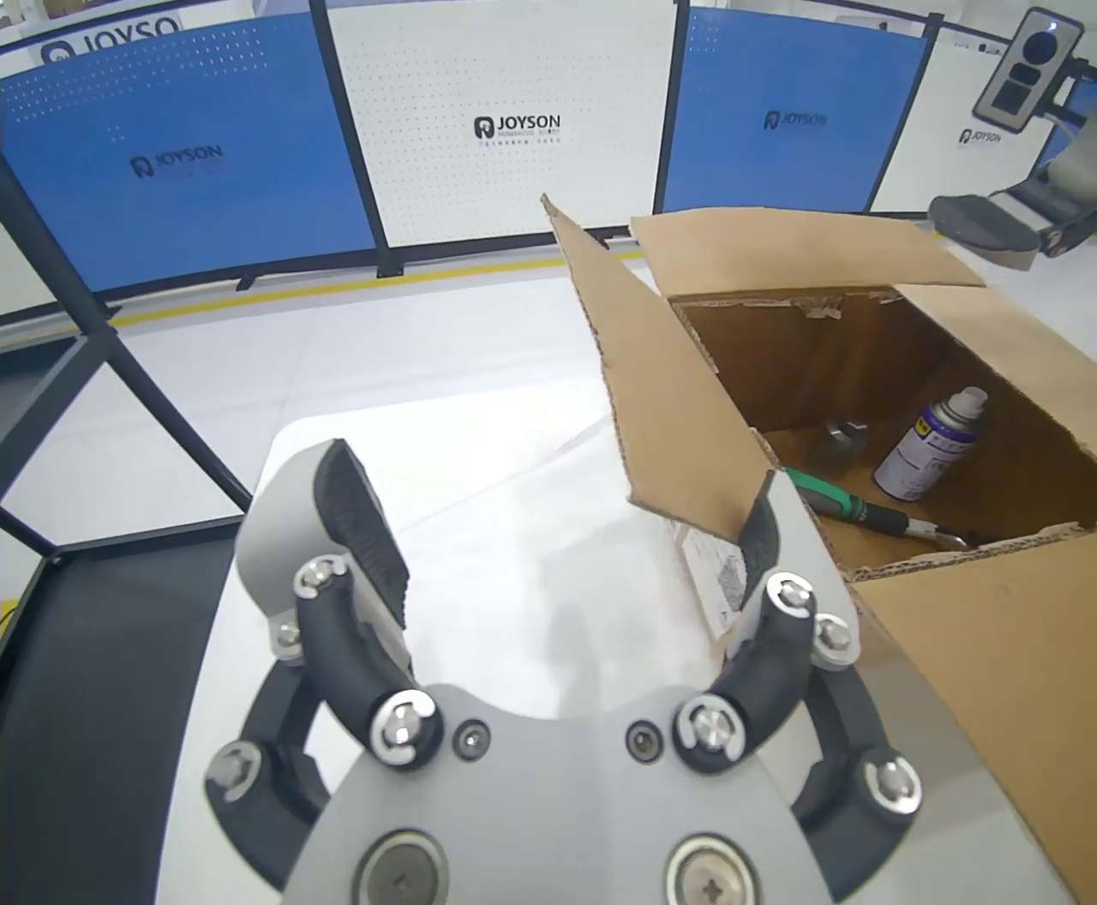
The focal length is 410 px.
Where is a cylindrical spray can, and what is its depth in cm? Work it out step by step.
Pixel: (931, 446)
Opposite edges: (889, 495), (980, 388)
Size in the image = sqrt((980 - 889)**2 + (495 - 388)**2) = 140 px
Real size ~ 11.3 cm
Depth = focal length * real size / size in the image = 410 * 11.3 / 140 = 33.1 cm
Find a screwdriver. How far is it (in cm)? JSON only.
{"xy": [845, 504], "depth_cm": 34.3}
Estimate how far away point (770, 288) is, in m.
0.317
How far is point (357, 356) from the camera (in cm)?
165.8
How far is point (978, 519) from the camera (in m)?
0.328
